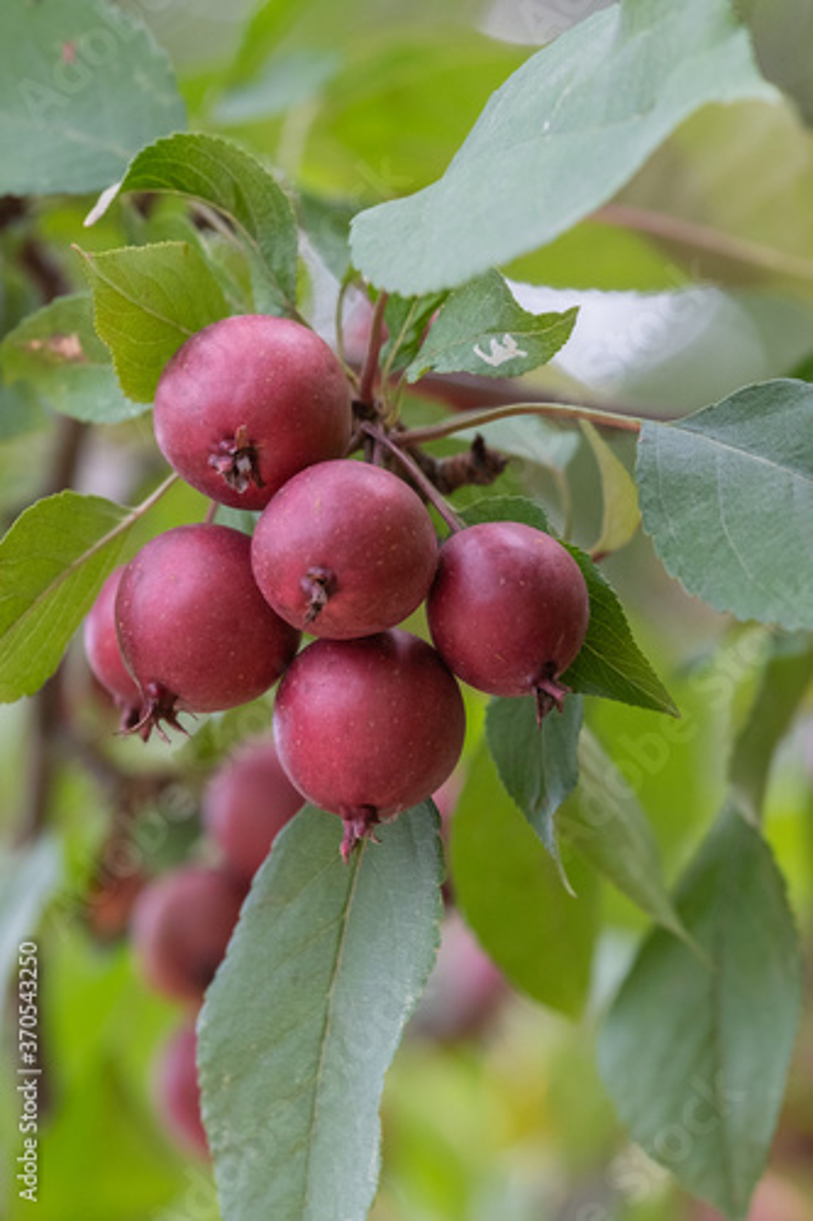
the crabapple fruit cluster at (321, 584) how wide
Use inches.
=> 2.4 inches
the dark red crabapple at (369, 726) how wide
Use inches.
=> 1.0 inches
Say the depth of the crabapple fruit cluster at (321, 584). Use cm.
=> 26.3 centimetres
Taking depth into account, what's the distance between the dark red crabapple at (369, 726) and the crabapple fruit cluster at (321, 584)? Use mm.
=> 22 millimetres
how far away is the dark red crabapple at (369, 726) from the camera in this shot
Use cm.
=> 27.2 centimetres
